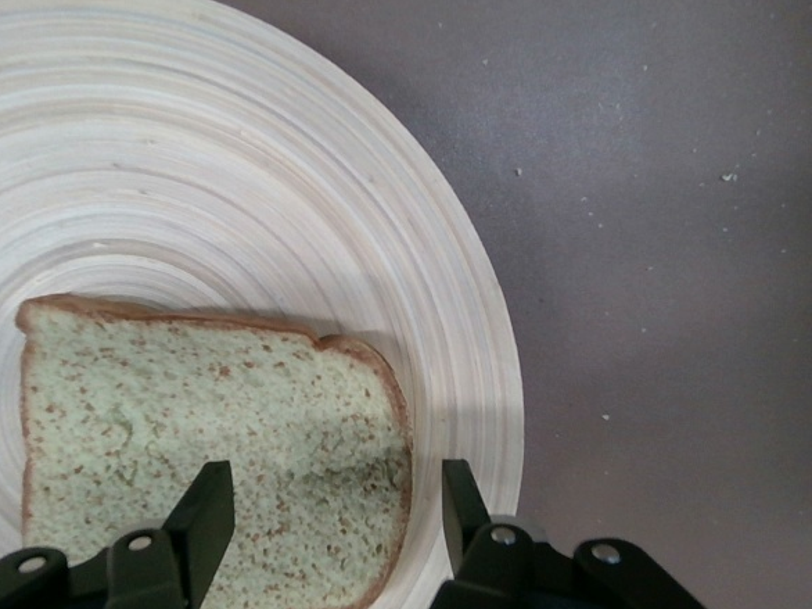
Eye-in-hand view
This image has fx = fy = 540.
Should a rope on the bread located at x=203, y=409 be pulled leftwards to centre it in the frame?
no
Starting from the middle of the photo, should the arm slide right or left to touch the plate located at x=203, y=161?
left
